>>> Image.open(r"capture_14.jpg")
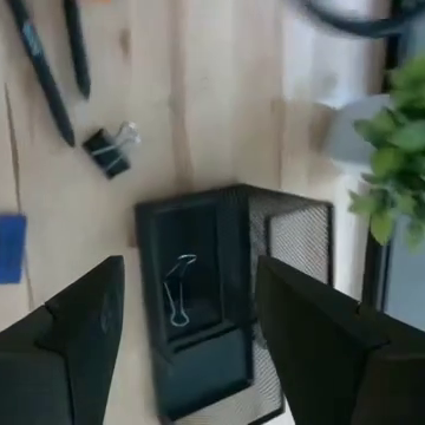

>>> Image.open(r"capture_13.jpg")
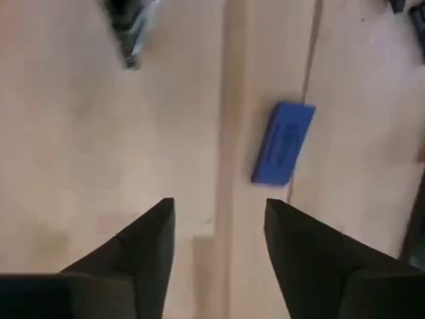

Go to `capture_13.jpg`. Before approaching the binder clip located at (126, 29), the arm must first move 1.4 inches to the left and 2.5 inches up.
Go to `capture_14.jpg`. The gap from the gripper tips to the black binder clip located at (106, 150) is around 7.2 inches.
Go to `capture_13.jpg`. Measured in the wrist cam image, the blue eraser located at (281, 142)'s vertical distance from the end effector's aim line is 0.4 inches up.
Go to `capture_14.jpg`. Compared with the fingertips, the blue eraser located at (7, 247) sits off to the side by 4.6 inches to the left.
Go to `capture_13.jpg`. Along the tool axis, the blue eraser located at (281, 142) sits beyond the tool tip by 2.2 inches.
